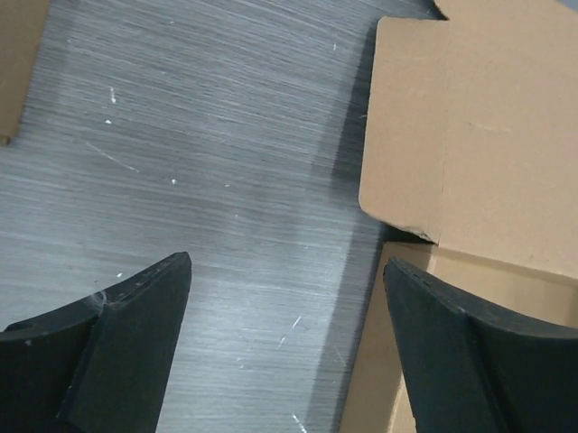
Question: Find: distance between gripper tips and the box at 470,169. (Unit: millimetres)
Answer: 172 millimetres away.

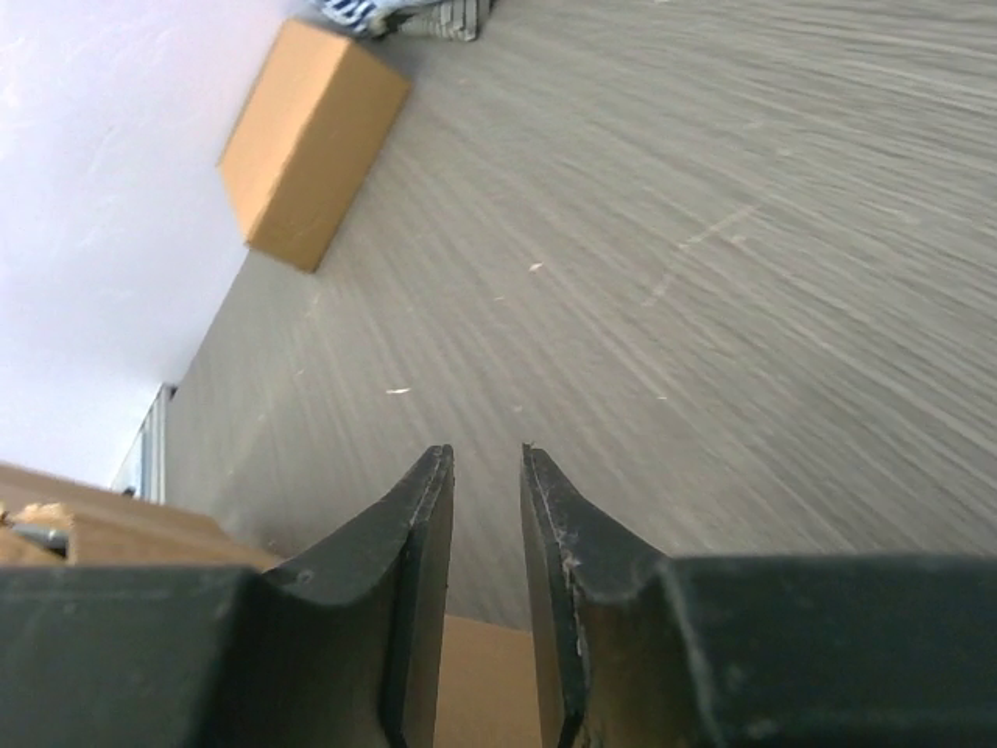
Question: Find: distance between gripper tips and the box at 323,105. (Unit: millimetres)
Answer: 425 millimetres away.

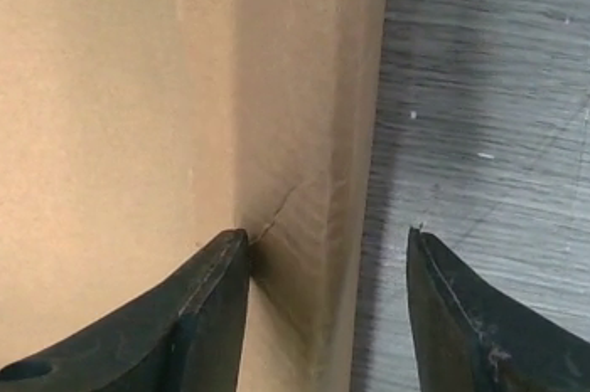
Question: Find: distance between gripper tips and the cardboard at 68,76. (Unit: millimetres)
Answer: 96 millimetres away.

